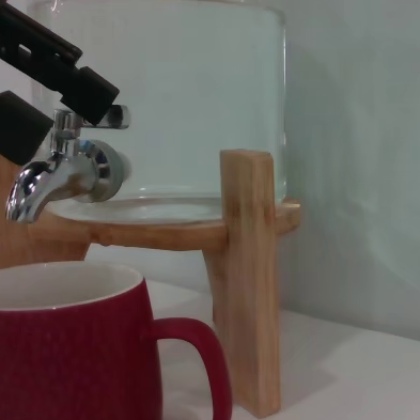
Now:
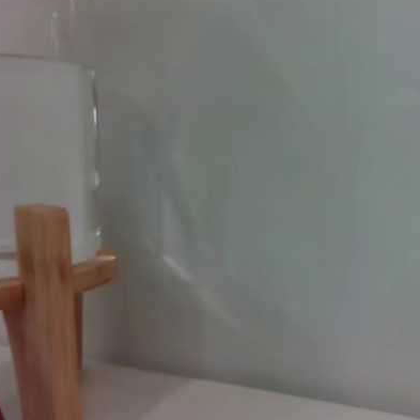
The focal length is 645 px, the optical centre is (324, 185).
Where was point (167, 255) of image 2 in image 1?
[338, 207]
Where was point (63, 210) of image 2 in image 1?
[268, 154]
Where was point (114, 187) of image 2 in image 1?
[287, 139]
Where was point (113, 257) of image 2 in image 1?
[298, 205]
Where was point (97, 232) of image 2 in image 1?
[284, 182]
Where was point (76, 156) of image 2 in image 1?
[270, 104]
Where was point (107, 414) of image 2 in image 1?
[288, 355]
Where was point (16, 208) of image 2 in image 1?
[222, 152]
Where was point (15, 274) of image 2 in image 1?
[218, 216]
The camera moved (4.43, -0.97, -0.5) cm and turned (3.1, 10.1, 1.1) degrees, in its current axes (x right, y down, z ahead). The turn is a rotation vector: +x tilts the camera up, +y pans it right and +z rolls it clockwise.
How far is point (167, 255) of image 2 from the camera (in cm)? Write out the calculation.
In image 1: (338, 207)
Lens distortion: small
Corrected for the turn = (338, 207) rotated by (-3.1, -10.1, -1.1) degrees = (224, 243)
Disparity in x = 224 − 167 = 57 px
Pixels from centre = 224 − 324 = -100 px
Depth = (focal length × move right − pixels from centre × move ahead) ÷ disparity = (645 × 4.43 − (-100) × (-0.5)) ÷ 57 = (2857.35 − 50) ÷ 57 = 2807.35 ÷ 57 = 49.3 cm
